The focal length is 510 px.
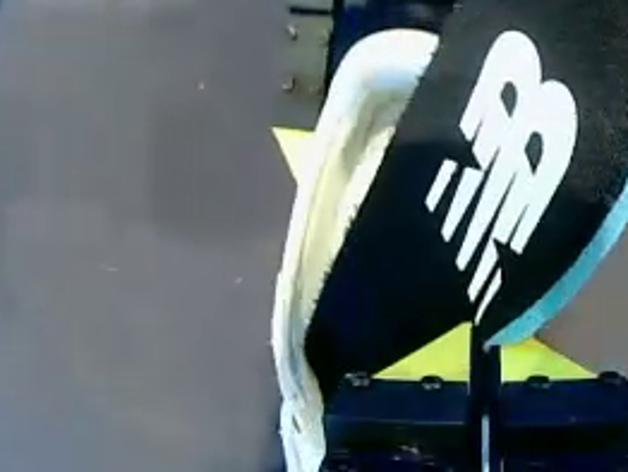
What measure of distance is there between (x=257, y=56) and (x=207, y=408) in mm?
195

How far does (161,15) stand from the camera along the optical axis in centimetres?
27.7

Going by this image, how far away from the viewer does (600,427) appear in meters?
0.069

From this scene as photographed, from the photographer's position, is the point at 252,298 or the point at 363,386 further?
the point at 252,298

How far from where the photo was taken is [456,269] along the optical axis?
0.353 ft

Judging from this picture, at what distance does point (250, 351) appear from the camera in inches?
10.54

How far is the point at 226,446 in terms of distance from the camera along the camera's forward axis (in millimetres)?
274

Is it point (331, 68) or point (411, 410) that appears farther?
point (331, 68)

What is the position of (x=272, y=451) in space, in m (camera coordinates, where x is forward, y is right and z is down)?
(0.268, -0.031, 0.120)

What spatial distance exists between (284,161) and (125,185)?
99mm

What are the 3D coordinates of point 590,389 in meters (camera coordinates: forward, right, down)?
(0.078, 0.047, 0.030)

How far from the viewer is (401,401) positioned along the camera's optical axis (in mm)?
85

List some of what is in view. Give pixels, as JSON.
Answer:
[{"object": "insole", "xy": [502, 166]}, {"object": "shoe", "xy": [322, 247]}]

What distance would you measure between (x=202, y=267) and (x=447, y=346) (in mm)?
192

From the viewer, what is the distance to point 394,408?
0.275 ft

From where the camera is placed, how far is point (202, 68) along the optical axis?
270mm

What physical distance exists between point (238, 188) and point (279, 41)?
81 mm
